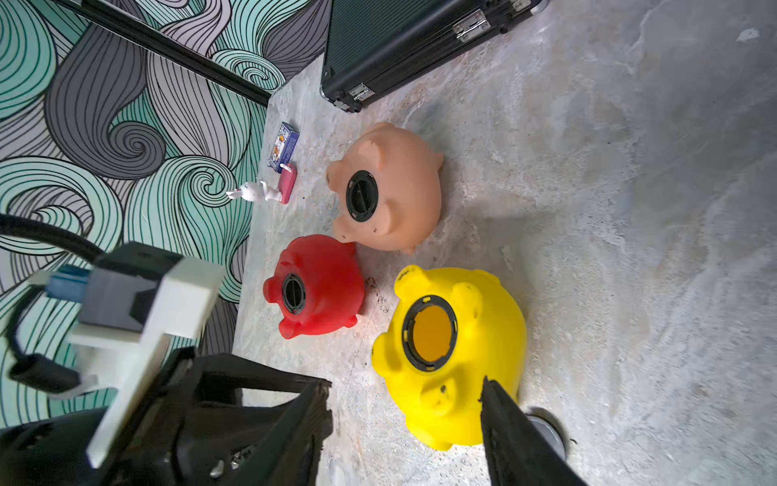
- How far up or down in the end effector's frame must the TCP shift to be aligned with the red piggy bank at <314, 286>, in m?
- 0.087 m down
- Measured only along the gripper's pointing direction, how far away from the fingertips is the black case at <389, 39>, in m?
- 0.308 m
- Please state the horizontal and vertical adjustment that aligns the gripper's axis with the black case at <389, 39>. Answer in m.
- 0.009 m to the left, then 0.139 m up
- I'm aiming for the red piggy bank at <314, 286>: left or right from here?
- Left
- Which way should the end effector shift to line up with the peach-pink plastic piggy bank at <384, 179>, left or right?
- Left
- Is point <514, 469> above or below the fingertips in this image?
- Below
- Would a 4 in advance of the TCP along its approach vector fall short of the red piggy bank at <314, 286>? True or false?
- True
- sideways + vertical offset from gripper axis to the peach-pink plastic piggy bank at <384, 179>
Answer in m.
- 0.011 m to the left, then 0.027 m up
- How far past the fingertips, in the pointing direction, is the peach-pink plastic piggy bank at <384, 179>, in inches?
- 6.6 in
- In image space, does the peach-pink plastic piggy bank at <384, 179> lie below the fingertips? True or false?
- False
